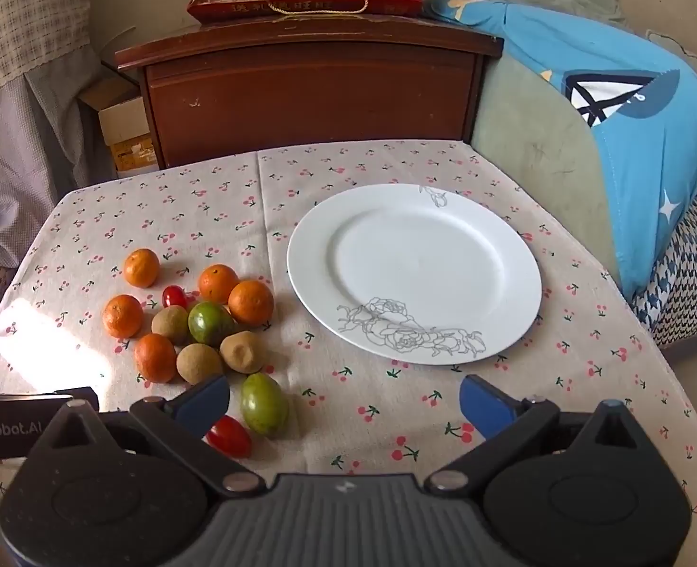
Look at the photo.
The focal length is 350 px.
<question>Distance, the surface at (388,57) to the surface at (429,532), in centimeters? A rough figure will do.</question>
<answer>46 centimeters</answer>
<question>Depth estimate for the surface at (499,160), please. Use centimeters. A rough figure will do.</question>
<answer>42 centimeters</answer>
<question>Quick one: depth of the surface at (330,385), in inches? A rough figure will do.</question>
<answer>8 inches</answer>
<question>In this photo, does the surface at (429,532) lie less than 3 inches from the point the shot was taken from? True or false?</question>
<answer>true</answer>
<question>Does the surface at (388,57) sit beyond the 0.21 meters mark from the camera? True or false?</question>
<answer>true</answer>
